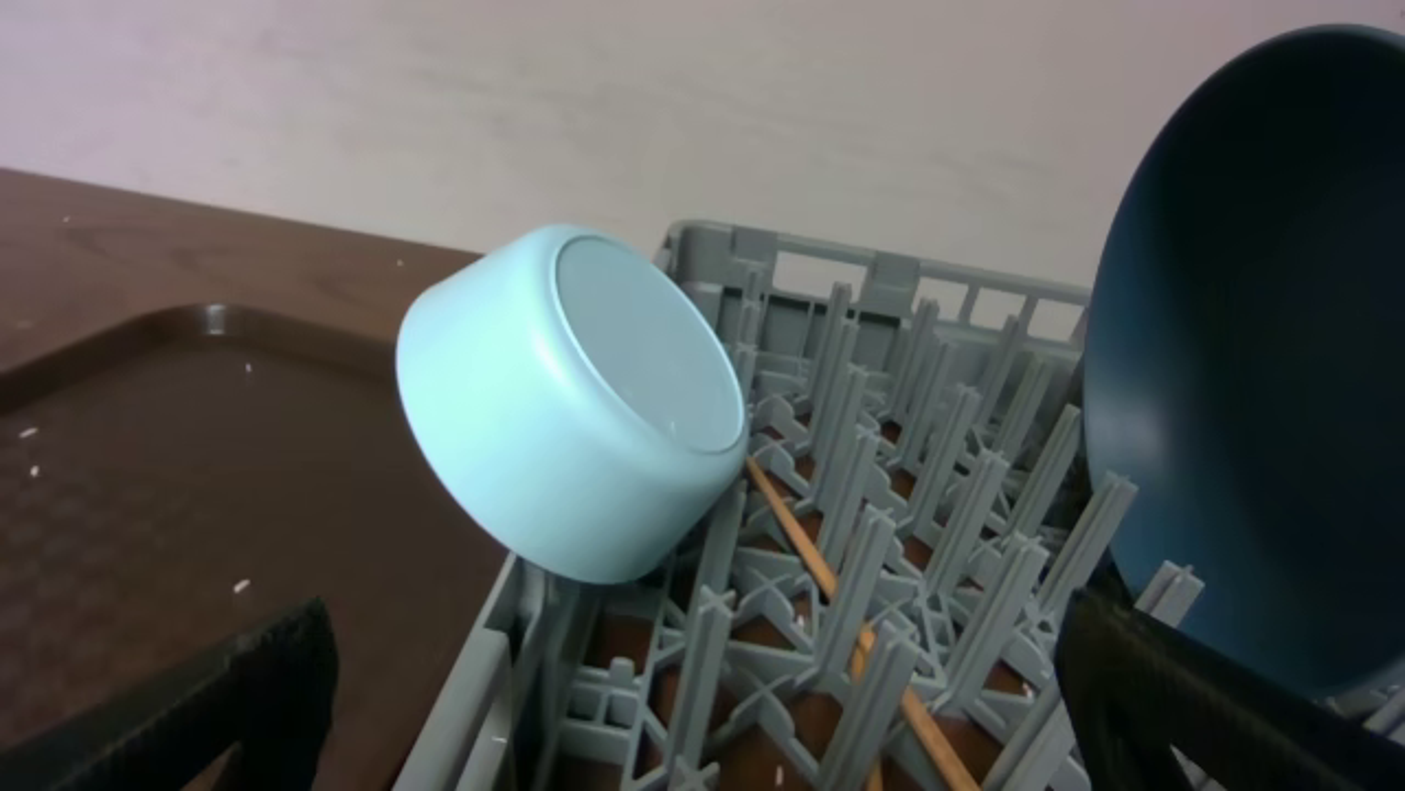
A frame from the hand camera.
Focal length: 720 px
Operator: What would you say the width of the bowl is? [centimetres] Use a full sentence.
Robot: The bowl is roughly 10.2 centimetres across.
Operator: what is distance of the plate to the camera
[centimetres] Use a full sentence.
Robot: Measured from the camera, the plate is 25.7 centimetres away.
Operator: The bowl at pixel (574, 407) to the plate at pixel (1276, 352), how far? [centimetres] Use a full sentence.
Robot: The plate lies at a distance from the bowl of about 25.4 centimetres.
